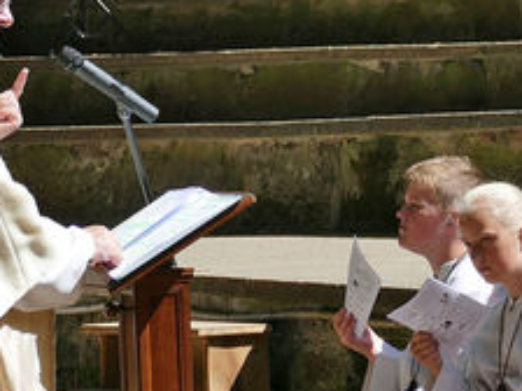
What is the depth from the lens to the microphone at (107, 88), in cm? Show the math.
Opposite edges: (59, 50), (156, 122)
Actual size parallel to the image plane ≈ 30.8 cm
Apparent size = sqrt((156 - 59)^2 + (122 - 50)^2) = 121 px
Focal length ≈ 2100 px
Depth = focal length * actual size / apparent size = 2100 * 30.8 / 121 = 534.5 cm
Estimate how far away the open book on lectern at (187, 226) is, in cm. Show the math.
Opposite edges: (109, 287), (252, 194)
Actual size parallel to the image plane ≈ 39.8 cm
Apparent size = sqrt((252 - 109)^2 + (287 - 194)^2) = 171 px
Depth = focal length * actual size / apparent size = 2100 * 39.8 / 171 = 488.8 cm
